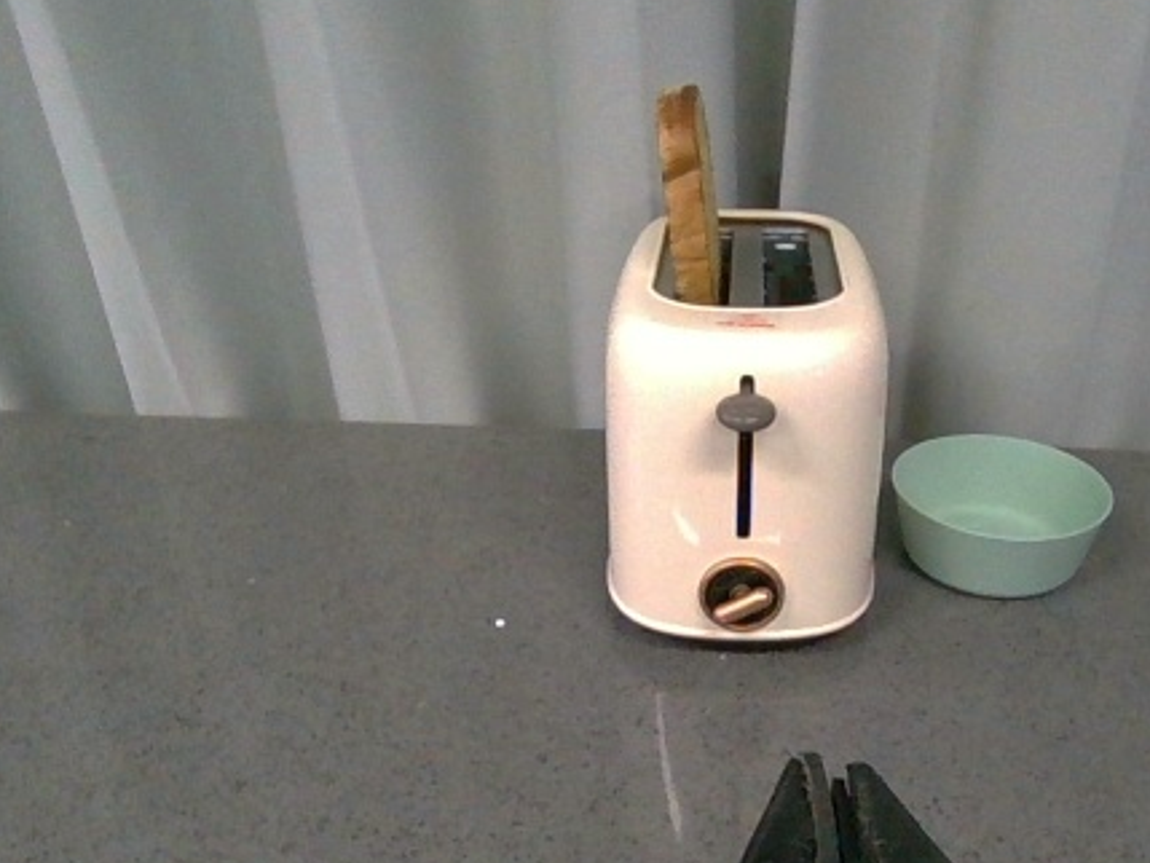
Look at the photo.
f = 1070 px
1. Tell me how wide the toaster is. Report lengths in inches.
5 inches
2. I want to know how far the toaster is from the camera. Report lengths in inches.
17 inches
